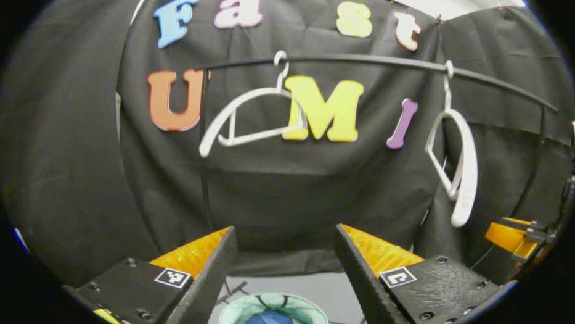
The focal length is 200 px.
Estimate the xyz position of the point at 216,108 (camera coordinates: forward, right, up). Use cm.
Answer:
(66.6, -26.2, 22.0)

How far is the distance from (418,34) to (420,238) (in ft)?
3.87

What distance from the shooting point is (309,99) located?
2.168 ft

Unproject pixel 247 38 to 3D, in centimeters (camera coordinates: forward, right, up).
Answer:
(58.0, -15.0, 50.9)

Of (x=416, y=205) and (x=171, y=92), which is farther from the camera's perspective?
(x=416, y=205)

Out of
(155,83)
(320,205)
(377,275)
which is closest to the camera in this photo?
(377,275)

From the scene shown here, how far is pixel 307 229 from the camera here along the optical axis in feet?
2.79

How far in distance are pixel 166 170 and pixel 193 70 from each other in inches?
17.79

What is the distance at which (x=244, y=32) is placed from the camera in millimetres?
566

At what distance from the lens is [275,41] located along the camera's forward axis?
59.5cm

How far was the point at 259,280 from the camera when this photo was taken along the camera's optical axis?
950 mm

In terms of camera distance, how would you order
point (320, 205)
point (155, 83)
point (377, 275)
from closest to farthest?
point (377, 275)
point (155, 83)
point (320, 205)

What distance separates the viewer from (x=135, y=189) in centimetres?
70.5

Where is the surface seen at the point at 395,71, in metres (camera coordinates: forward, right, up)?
(0.653, 0.455, 0.419)

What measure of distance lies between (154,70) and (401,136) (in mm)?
1054

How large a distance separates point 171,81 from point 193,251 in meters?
0.74

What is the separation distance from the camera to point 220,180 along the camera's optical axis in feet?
2.40

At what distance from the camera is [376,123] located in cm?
70.1

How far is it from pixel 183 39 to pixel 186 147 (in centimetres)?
48.3

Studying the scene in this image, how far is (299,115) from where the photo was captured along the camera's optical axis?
67.7cm

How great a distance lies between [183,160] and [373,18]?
3.451 ft

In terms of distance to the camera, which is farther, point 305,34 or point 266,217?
point 266,217
